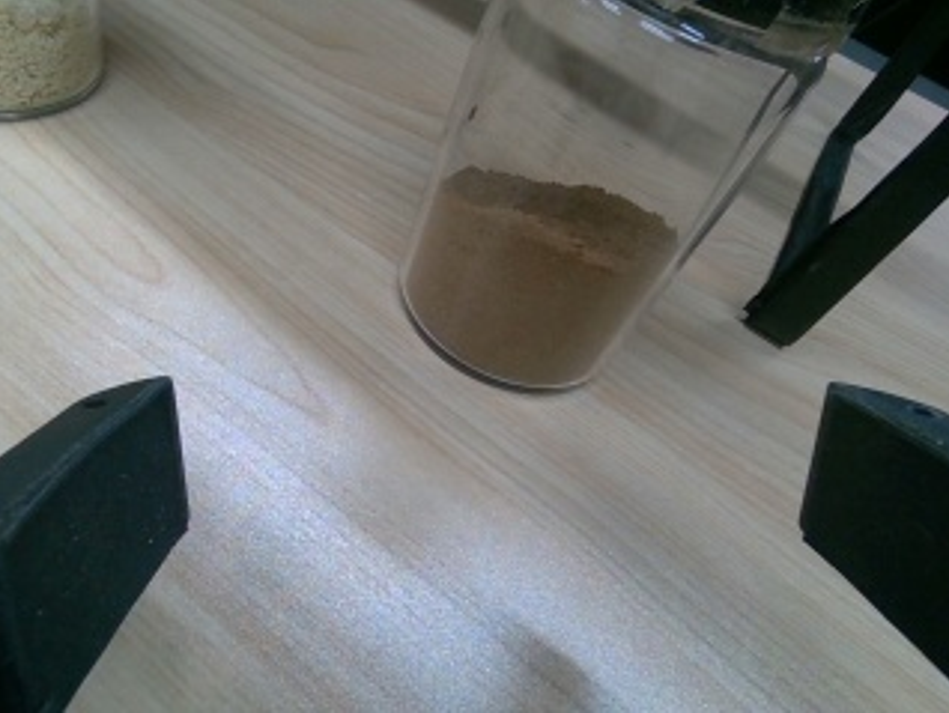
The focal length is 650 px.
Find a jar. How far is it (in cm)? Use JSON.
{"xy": [628, 99], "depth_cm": 10.3}
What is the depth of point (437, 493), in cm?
12.7
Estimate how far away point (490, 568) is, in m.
0.120
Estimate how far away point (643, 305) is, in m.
0.140
